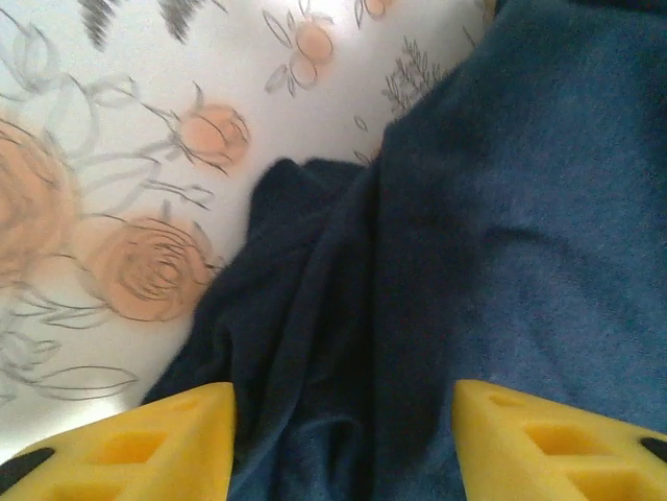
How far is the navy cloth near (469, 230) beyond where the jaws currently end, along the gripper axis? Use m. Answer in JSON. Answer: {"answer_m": 0.021}
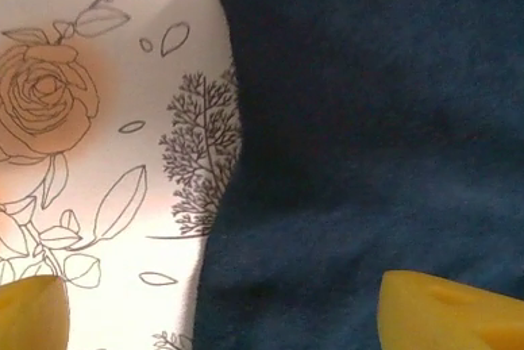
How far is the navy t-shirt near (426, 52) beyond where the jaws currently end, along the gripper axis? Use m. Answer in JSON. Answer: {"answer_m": 0.044}
